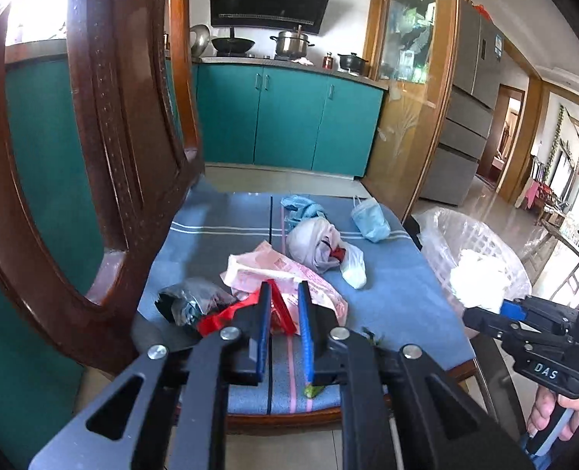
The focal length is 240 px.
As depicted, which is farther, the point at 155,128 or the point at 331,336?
the point at 155,128

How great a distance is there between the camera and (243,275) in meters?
0.232

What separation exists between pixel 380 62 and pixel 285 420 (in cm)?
211.3

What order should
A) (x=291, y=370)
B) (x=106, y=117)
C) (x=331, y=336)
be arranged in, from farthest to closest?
(x=291, y=370) → (x=106, y=117) → (x=331, y=336)

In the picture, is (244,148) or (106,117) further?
(244,148)

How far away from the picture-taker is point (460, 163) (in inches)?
58.79

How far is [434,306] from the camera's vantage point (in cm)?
27.9

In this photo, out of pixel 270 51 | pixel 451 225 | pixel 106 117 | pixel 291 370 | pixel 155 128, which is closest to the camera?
pixel 106 117

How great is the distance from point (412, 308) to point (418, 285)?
1.99 inches

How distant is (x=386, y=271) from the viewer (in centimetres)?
33.1

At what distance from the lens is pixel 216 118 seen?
1369 mm

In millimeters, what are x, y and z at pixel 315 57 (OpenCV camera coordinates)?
(223, -1464, 1541)

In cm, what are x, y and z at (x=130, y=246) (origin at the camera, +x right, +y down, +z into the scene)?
(-13.9, 1.1, 17.4)

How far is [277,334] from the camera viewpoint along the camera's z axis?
232 mm

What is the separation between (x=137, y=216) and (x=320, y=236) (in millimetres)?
209

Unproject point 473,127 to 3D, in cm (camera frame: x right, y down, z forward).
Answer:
(147.5, -84.6, 130.7)

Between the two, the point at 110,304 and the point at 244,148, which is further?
the point at 244,148

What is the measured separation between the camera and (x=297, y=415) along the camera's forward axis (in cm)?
16.4

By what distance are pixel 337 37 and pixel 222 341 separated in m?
2.210

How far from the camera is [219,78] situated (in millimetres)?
1209

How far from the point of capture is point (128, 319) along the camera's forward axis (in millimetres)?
154

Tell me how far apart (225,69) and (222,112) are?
29.6 centimetres

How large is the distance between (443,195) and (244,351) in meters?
2.122
